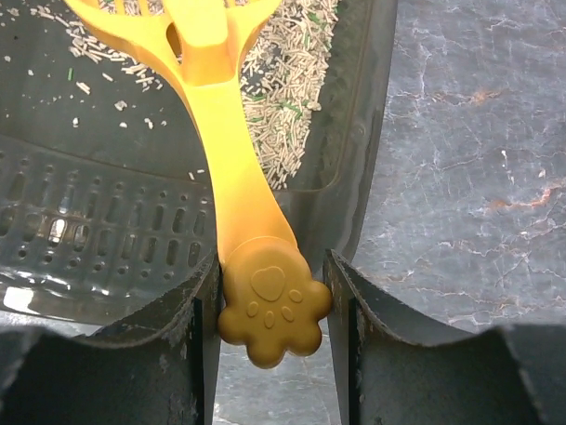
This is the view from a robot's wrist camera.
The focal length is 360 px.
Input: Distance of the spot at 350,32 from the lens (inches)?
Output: 11.0 inches.
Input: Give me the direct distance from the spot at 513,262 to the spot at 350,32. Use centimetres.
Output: 24.3 centimetres.
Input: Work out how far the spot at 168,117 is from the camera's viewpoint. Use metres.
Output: 0.244 metres.
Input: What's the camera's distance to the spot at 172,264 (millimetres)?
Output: 169 millimetres.
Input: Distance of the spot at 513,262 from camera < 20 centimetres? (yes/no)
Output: No.
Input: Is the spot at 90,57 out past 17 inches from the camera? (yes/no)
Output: No.
